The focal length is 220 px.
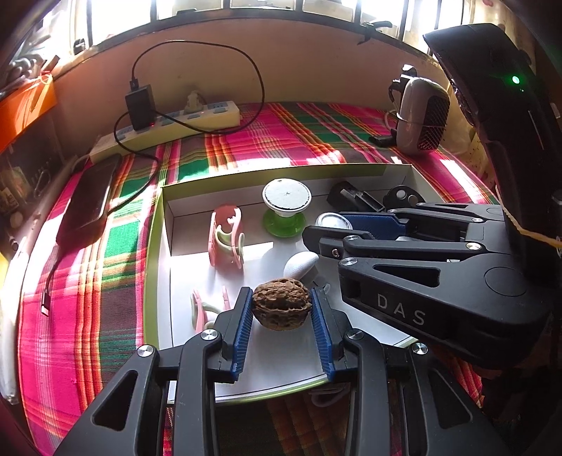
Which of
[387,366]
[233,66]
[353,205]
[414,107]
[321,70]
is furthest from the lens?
[321,70]

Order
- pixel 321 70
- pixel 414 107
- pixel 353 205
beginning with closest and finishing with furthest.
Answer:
pixel 353 205 < pixel 414 107 < pixel 321 70

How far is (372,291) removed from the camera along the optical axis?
0.071 m

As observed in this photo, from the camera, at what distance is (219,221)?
150 mm

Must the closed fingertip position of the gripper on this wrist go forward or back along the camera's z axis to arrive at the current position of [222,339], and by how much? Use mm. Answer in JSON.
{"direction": "back", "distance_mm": 54}

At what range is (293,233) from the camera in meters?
0.162

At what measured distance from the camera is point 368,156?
10.18 inches

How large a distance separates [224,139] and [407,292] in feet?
0.935

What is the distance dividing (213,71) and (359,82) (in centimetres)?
32.8

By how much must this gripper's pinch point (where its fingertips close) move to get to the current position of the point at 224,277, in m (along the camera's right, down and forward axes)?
(-0.037, -0.009, 0.010)

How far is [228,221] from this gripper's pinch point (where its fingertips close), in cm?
6.3

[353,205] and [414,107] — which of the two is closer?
[353,205]

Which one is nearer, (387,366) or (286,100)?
(387,366)

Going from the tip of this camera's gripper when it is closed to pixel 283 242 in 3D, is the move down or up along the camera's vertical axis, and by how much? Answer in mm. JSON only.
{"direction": "up", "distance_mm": 32}

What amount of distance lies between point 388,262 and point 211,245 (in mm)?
105

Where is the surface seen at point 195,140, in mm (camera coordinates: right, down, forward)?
(-119, -137, 264)

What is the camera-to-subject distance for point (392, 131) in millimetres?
290

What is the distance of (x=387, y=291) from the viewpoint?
2.52 inches

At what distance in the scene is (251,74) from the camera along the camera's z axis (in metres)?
0.333

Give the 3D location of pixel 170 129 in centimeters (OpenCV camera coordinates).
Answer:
(-16.2, -16.0, 25.9)

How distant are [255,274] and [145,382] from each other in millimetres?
102

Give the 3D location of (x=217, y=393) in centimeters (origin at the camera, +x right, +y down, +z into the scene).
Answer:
(-3.5, 8.7, 9.5)

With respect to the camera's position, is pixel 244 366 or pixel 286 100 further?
pixel 286 100

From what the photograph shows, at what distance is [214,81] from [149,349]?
0.436 m

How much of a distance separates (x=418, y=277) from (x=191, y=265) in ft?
0.451

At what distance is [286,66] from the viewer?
13.23 inches

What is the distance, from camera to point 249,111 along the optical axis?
346 mm
